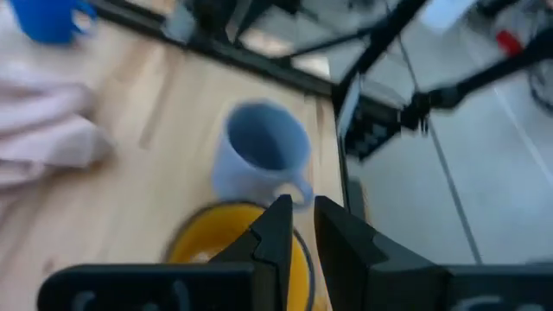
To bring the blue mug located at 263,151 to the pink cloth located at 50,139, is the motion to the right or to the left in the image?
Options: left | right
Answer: left
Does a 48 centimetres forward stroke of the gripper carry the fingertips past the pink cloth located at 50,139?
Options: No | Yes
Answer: Yes
